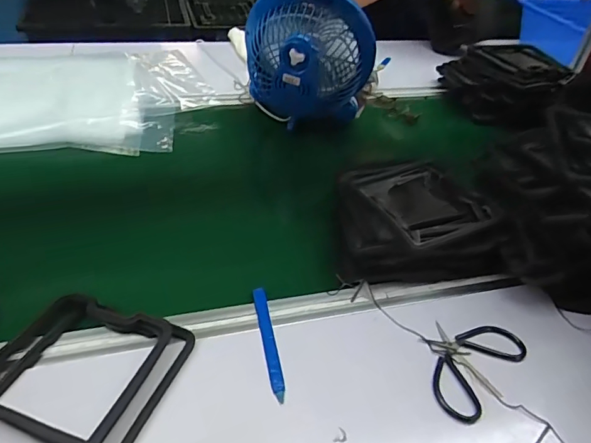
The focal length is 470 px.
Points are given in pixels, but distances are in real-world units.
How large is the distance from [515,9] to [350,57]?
2.347 feet

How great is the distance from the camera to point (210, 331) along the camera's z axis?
20.86 inches

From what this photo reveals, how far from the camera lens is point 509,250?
1.881ft

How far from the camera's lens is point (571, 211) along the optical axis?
1.641 ft

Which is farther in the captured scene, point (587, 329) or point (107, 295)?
point (107, 295)

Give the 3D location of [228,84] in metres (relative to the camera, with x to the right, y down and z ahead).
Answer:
(-0.140, -0.285, 0.974)

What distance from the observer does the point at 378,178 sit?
631 mm

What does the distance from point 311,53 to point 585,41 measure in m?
0.678

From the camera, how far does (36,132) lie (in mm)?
777

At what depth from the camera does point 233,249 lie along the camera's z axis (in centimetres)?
74.5

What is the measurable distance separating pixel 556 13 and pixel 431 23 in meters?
0.278

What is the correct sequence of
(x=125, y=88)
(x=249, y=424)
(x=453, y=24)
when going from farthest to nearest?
1. (x=453, y=24)
2. (x=125, y=88)
3. (x=249, y=424)

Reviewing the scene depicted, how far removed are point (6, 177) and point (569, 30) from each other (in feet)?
3.848

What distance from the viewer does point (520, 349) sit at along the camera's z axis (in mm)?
537

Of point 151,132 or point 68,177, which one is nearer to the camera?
point 68,177

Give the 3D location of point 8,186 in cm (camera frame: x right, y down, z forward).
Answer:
(-42.6, -5.2, 69.5)

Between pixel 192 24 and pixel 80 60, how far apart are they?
189.6 centimetres

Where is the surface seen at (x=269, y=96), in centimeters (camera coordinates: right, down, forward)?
(-4.6, -21.9, 81.9)

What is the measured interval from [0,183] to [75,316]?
1.019 feet

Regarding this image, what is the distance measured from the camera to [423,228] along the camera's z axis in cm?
55.4

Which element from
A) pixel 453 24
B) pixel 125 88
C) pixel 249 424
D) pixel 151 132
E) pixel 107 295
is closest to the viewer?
pixel 249 424

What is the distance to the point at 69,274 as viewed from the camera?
69.6 cm

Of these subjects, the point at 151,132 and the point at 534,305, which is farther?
the point at 151,132
